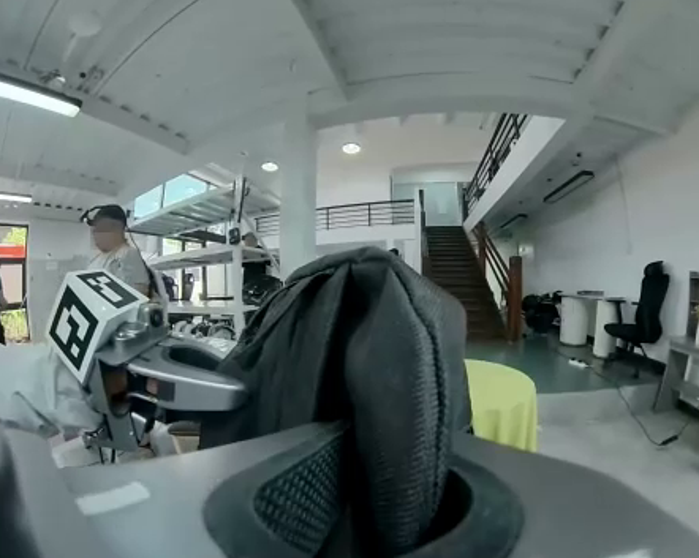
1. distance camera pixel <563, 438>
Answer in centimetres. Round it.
The depth is 113 centimetres.
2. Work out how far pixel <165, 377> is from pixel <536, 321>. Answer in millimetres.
It's about 4694 millimetres.
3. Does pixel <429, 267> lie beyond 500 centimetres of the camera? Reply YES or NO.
NO
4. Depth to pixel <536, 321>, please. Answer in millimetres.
Roughly 3366 millimetres.
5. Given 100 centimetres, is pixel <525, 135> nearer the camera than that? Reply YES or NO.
NO
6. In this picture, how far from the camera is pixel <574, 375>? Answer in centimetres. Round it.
Estimated at 163 centimetres.
